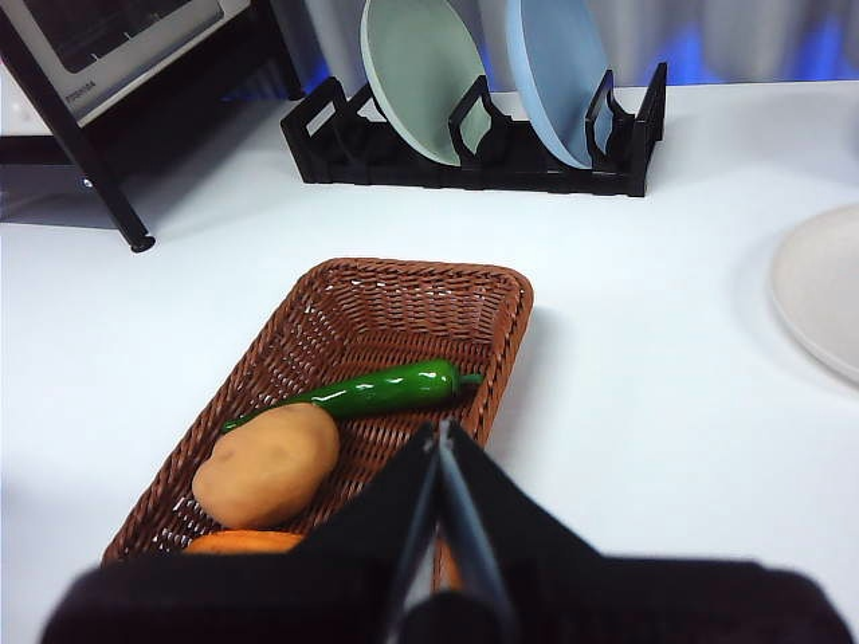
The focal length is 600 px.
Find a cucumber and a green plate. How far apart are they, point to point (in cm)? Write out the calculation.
Cucumber: pixel (364, 395), depth ≈ 41.8 cm
Green plate: pixel (422, 67), depth ≈ 64.5 cm
Difference across the image ≈ 32.2 cm
Depth difference = 64.5 - 41.8 = 22.7 cm
Straight-line distance = √(difference across the image² + depth difference²) = √(32.2² + 22.7²) = 39.4 cm
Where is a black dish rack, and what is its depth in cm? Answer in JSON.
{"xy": [505, 146], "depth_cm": 66.9}
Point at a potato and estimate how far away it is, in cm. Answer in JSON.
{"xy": [266, 463], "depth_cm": 35.7}
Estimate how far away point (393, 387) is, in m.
0.414
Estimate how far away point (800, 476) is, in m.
0.359
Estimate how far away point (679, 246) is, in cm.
52.6
